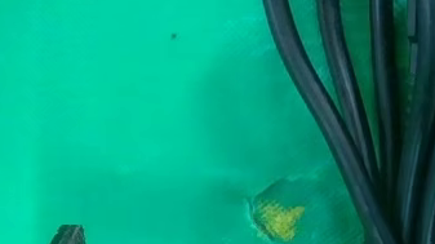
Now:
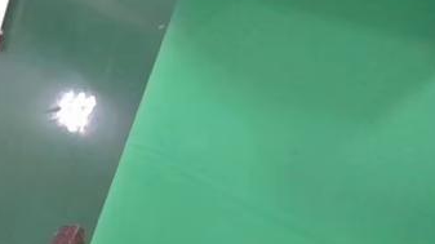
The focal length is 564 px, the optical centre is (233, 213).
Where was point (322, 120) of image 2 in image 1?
out of view
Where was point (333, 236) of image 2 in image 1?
out of view
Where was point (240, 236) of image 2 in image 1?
out of view
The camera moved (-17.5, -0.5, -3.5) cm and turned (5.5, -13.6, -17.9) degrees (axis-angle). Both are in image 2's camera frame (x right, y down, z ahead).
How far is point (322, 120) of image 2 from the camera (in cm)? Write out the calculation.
In image 1: out of view, so can't triangulate
Estimated depth ≈ 30.9 cm
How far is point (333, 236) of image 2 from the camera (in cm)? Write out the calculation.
In image 1: out of view, so can't triangulate
Estimated depth ≈ 30.3 cm
